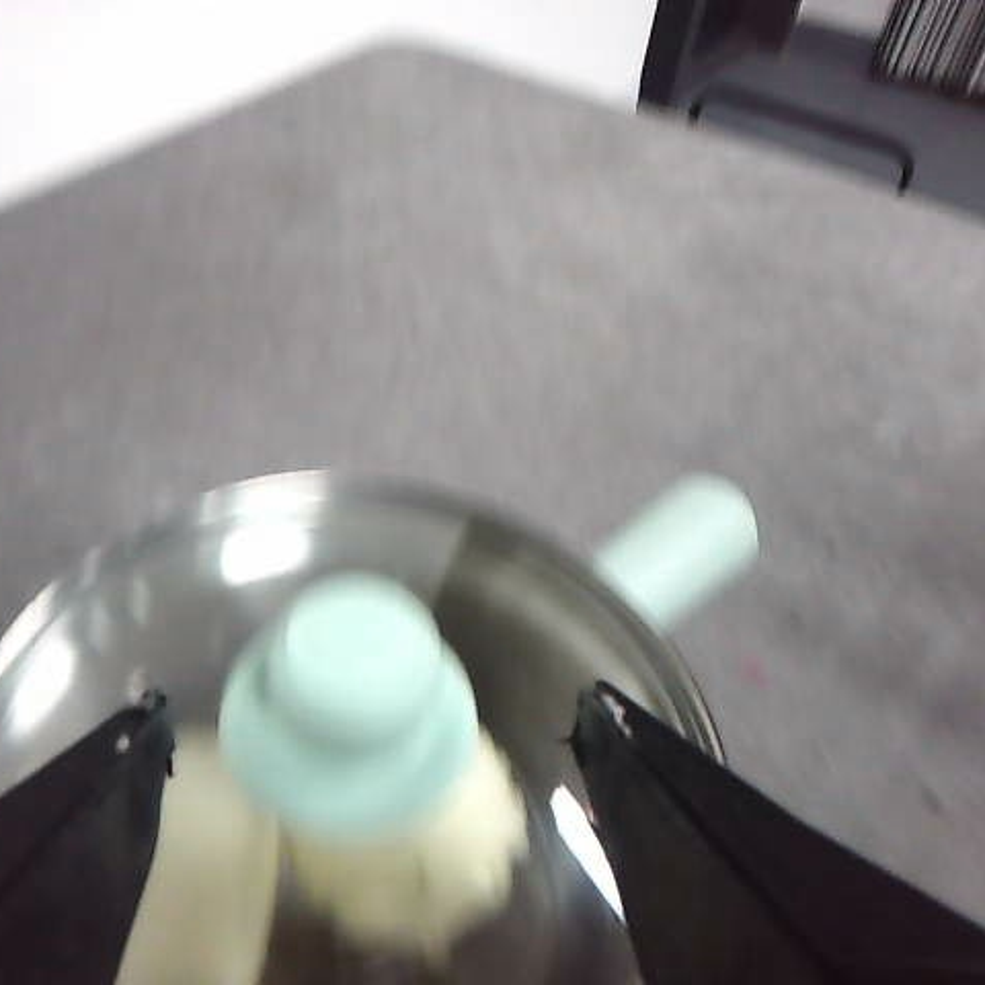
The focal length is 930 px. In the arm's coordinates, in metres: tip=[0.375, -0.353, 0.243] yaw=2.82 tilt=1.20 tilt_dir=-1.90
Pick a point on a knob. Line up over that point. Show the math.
Knob: pixel (345, 698)
Where the gripper would land: (376, 851)
Gap right in the image: about -0.006 m
Gap up in the image: about 0.014 m
Image right, in the arm's axes = (cos(yaw), sin(yaw)) = (cos(2.82), sin(2.82)) = (-0.949, 0.316)
Image up, in the arm's axes = (-sin(yaw), cos(yaw)) = (-0.316, -0.949)
Move = gap right * image right + gap up * image up = -0.006 * (-0.949, 0.316) + 0.014 * (-0.316, -0.949) = (0.001, -0.015) m
New position = tip + move = (0.375, -0.353) + (0.001, -0.015) = (0.376, -0.368) m
Distance to move = sqrt(0.001^2 + (-0.015)^2) = 0.015 m
Lined up to begin with (within 0.02 m)? 0.015 < 0.02, so yes
